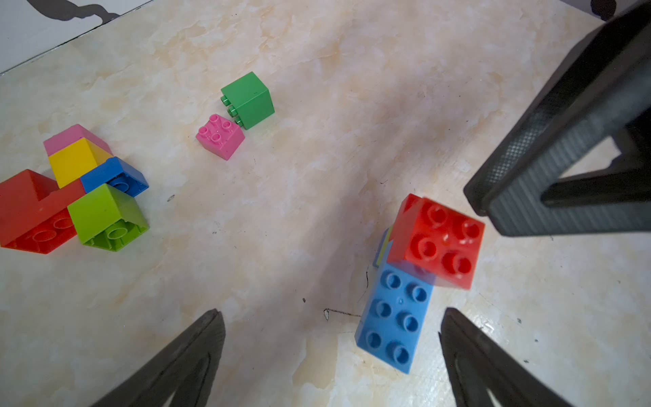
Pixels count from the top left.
Suppose I flip the picture like a mirror. Where does the pink brick at pixel (220, 136) land relative to the light blue lego brick at pixel (387, 334): right or left?
right

If a reach ended at the light blue lego brick at pixel (387, 334) instead of the pink brick at pixel (220, 136), which way must the arm go to fix it, right or left?
left

To slide the green brick at pixel (109, 222) toward the centre of the photo, which side of it should you push on, right or left?
left

From the camera's view, is it untrue that the red lego brick at pixel (437, 236) is not to the right of the green brick at pixel (109, 222)?
yes

